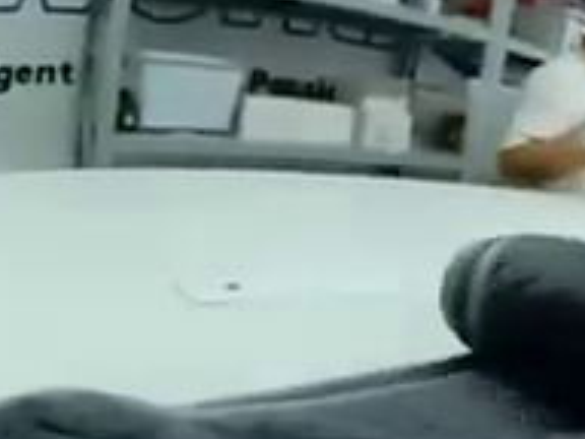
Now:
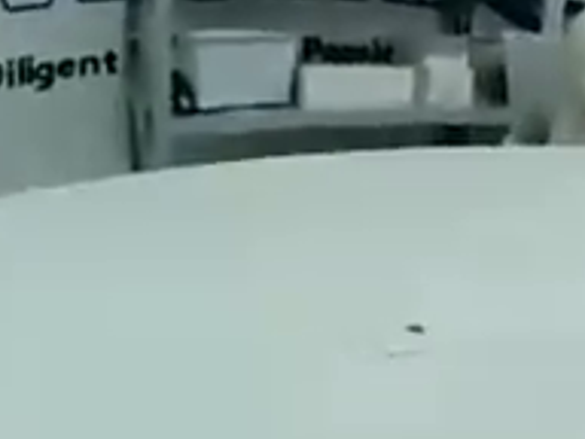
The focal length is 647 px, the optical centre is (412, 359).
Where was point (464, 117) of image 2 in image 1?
[399, 160]
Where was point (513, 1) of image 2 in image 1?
[458, 50]
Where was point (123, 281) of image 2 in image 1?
[18, 241]
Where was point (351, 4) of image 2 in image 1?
[302, 40]
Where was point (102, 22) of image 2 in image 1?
[63, 33]
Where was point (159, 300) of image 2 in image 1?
[41, 254]
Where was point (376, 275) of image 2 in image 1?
[223, 253]
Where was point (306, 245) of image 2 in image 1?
[177, 230]
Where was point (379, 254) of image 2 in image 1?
[235, 240]
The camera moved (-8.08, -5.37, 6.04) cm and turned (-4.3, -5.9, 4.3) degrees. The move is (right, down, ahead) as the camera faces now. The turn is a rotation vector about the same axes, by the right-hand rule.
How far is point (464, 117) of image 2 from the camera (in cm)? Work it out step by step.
In image 1: (399, 160)
Lens distortion: too large to triangulate
Depth by eye ≈ 235.9 cm
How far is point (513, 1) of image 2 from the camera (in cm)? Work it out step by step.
In image 1: (458, 50)
Lens distortion: too large to triangulate
Depth by eye ≈ 274.4 cm
